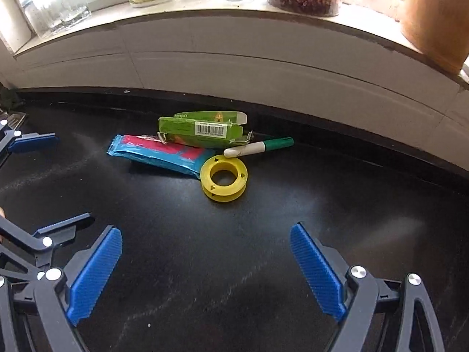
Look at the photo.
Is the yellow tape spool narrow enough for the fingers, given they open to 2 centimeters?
no
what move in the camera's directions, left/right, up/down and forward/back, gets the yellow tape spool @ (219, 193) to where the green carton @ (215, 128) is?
left by 0.4 centimeters, up by 7.4 centimeters and forward by 1.1 centimeters
